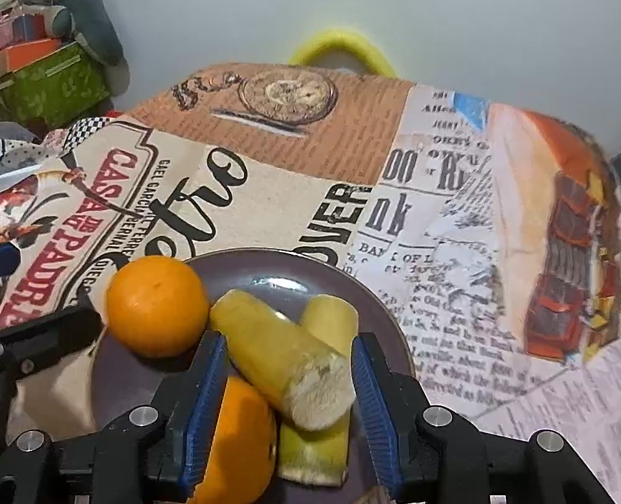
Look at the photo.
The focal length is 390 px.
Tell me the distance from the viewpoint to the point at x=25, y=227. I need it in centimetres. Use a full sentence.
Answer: The camera's distance to the point at x=25, y=227 comes out to 31 cm.
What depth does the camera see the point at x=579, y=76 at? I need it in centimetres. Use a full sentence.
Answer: The camera's distance to the point at x=579, y=76 comes out to 92 cm.
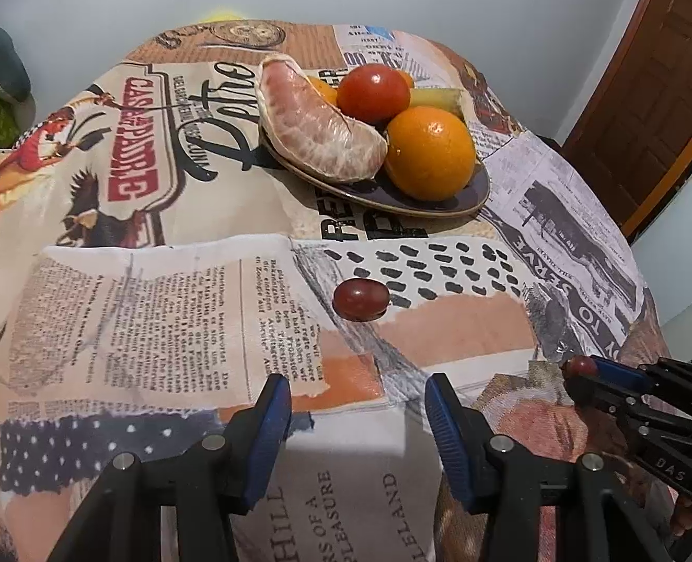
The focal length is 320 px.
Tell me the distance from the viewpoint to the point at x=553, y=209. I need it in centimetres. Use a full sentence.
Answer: The camera's distance to the point at x=553, y=209 comes out to 28 cm.
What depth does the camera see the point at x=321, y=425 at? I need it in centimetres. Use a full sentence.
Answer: The camera's distance to the point at x=321, y=425 comes out to 13 cm.
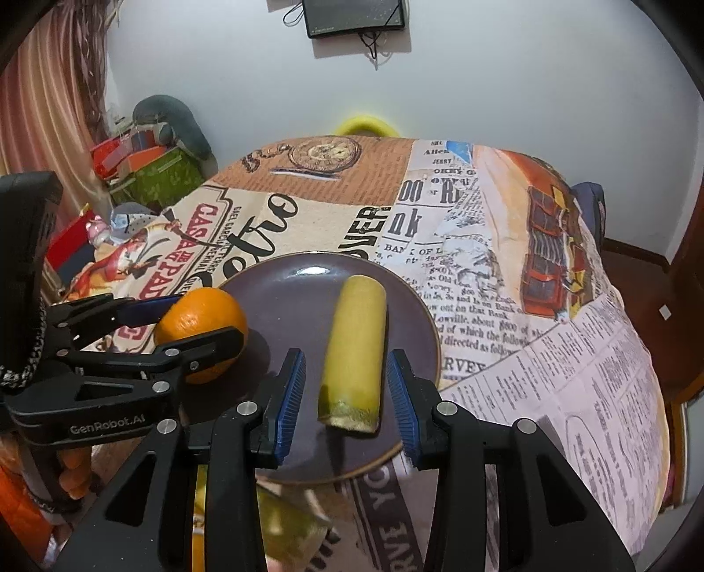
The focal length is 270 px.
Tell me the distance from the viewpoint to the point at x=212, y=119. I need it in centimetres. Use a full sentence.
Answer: The camera's distance to the point at x=212, y=119 comes out to 114 cm.
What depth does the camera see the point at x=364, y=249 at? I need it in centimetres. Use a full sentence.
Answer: The camera's distance to the point at x=364, y=249 comes out to 29 cm.
